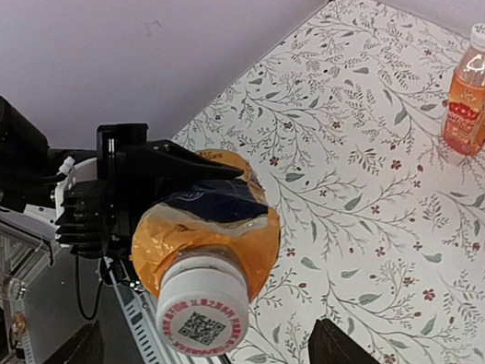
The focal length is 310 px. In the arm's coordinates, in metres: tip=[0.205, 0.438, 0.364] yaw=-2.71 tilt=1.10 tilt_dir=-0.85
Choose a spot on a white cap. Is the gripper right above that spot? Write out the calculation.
White cap: at (202, 310)
Where the gripper would land: (207, 339)
Gap right in the picture: about 0.005 m
Gap up in the picture: about 0.009 m
Picture right, in the arm's axes = (cos(yaw), sin(yaw)) = (cos(-2.71), sin(-2.71)) = (-0.908, -0.418)
Picture up, in the arm's axes = (-sin(yaw), cos(yaw)) = (0.418, -0.908)
Move = gap right * picture right + gap up * picture up = 0.005 * (-0.908, -0.418) + 0.009 * (0.418, -0.908) = (-0.001, -0.010) m
Goal = tip + move = (0.205, 0.438) + (-0.001, -0.010) = (0.204, 0.428) m
Distance to move = sqrt((-0.001)^2 + (-0.010)^2) = 0.010 m
Lined up (within 0.02 m)? 0.010 < 0.02, so yes
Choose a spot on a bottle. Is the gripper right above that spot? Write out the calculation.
Bottle: at (206, 244)
Where the gripper would land: (207, 339)
Gap right in the picture: about 0.001 m
Gap up in the picture: about 0.035 m
Picture right, in the arm's axes = (cos(yaw), sin(yaw)) = (cos(-2.71), sin(-2.71)) = (-0.908, -0.418)
Picture up, in the arm's axes = (-sin(yaw), cos(yaw)) = (0.418, -0.908)
Move = gap right * picture right + gap up * picture up = 0.001 * (-0.908, -0.418) + 0.035 * (0.418, -0.908) = (0.014, -0.032) m
Goal = tip + move = (0.205, 0.438) + (0.014, -0.032) = (0.219, 0.406) m
Distance to move = sqrt(0.014^2 + (-0.032)^2) = 0.035 m
Lined up (within 0.02 m)? 0.035 >= 0.02, so no
